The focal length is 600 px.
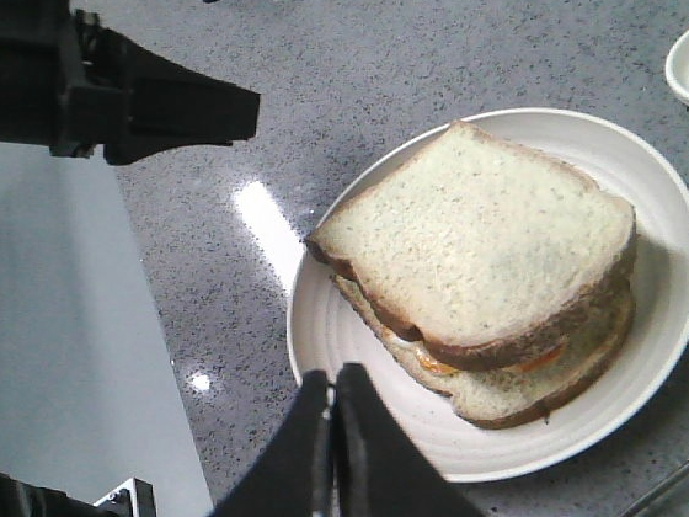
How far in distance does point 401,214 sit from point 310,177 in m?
0.142

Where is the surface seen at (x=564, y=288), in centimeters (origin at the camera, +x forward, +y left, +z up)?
(23.5, -8.4, -1.1)

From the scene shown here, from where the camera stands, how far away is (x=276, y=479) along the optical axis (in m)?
0.076

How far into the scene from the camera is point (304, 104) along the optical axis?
1.578 feet

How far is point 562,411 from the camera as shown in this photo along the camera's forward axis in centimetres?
25.2

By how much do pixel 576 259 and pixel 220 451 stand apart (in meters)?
0.213

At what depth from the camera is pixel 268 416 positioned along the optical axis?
33.3cm

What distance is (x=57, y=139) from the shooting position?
261 mm

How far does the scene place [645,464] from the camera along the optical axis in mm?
235

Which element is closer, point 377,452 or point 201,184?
point 377,452

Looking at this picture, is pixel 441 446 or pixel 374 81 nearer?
pixel 441 446

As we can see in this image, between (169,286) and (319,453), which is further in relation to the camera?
(169,286)

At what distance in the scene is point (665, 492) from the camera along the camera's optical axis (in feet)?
0.727

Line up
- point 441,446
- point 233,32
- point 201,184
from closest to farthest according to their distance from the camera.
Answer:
1. point 441,446
2. point 201,184
3. point 233,32

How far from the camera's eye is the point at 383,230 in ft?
0.978

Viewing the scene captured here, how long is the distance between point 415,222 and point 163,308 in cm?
21.8

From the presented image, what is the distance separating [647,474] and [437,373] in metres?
0.089

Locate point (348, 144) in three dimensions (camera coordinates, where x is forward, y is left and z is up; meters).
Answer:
(0.427, -0.003, 0.080)

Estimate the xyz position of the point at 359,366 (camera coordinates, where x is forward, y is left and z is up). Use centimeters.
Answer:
(11.5, -0.3, -2.0)

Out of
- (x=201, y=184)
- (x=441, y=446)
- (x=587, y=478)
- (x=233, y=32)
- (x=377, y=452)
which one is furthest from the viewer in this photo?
(x=233, y=32)

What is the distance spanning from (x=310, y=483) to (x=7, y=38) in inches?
9.29

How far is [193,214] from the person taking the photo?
0.471 meters

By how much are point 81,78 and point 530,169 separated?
0.636ft
